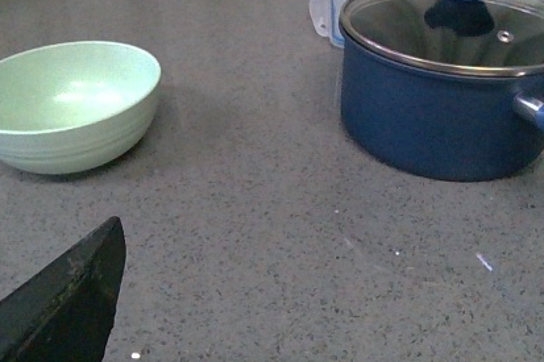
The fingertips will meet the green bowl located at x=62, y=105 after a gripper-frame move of 192 mm left, 137 mm down and 294 mm forward.
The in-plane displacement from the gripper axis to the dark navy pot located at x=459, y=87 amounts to 94 mm right and 74 mm down.
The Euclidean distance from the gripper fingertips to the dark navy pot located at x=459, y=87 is 238 mm.
